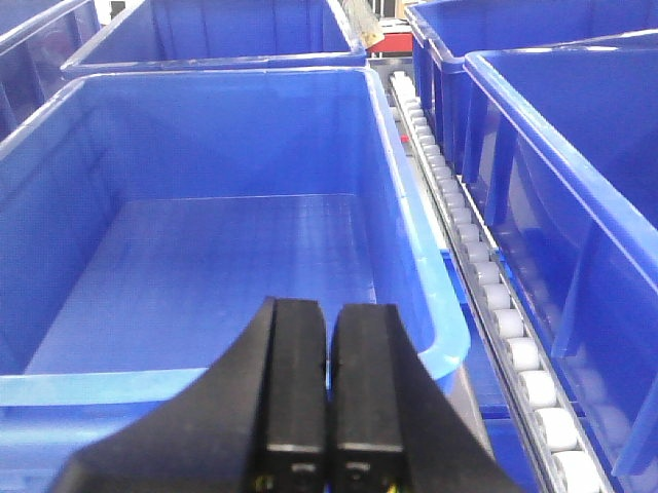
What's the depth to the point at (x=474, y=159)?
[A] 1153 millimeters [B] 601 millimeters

B

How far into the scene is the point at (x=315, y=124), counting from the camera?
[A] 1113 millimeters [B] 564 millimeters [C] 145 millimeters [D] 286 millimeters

B

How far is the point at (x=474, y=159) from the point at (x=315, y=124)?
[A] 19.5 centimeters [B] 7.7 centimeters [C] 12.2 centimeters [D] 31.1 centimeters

A

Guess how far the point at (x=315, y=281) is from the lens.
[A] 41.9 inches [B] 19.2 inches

B

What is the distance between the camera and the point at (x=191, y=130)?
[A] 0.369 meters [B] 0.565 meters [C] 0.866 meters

B

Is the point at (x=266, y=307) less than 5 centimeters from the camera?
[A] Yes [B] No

B

